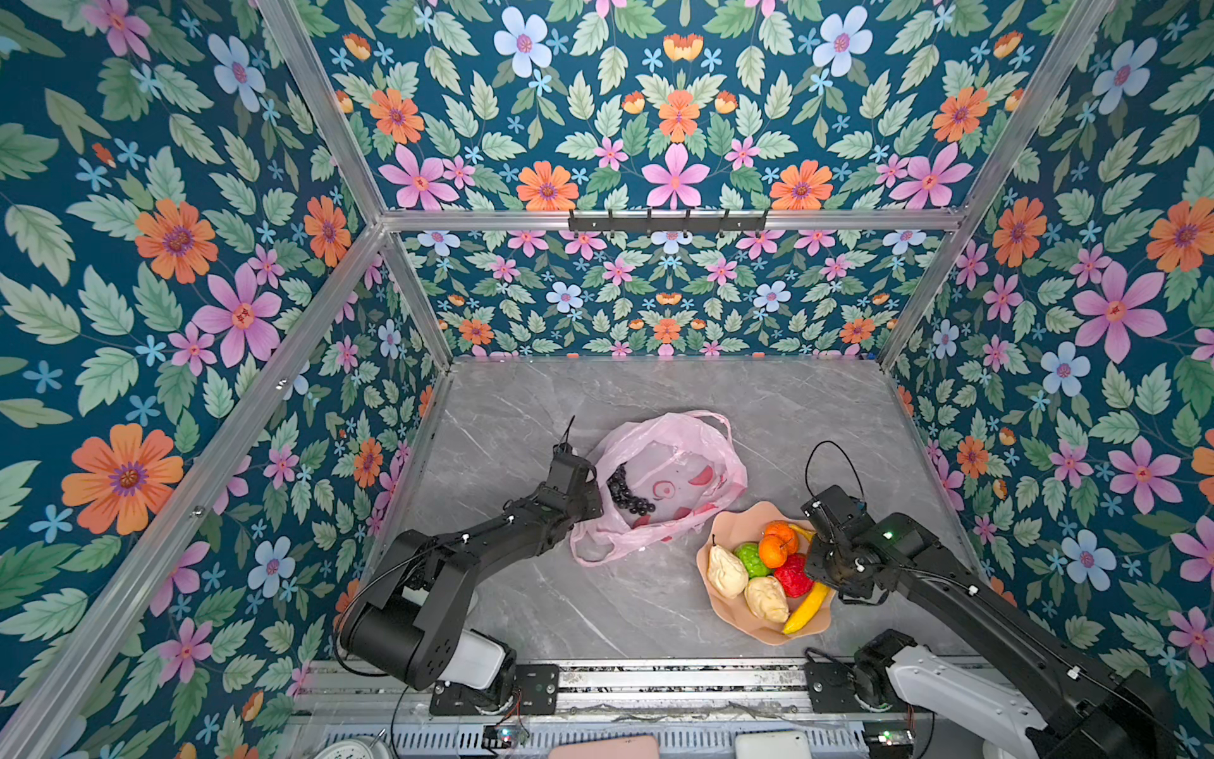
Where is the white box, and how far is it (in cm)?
(790, 742), 68.9 cm
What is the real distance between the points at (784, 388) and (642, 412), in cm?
37.2
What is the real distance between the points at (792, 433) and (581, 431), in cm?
49.6
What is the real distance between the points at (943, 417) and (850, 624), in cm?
53.5
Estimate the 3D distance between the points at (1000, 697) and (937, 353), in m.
0.77
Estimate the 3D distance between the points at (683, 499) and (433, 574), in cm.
56.9
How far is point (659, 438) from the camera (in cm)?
94.1
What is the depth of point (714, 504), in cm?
89.6
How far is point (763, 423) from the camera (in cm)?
110.6
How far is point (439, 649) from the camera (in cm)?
46.4
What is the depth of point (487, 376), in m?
1.20
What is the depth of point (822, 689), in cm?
75.1
